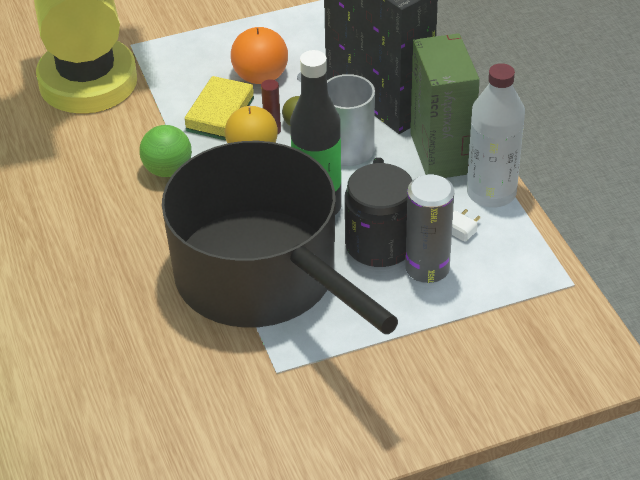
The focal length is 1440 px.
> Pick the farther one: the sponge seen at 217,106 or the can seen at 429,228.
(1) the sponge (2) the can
1
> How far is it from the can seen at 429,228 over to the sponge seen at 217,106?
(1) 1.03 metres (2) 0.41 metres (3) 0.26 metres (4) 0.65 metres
2
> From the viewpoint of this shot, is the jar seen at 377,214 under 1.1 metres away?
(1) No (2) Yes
1
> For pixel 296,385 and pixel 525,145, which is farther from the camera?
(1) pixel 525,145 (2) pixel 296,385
1
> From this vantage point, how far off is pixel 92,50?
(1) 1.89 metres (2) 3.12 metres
1
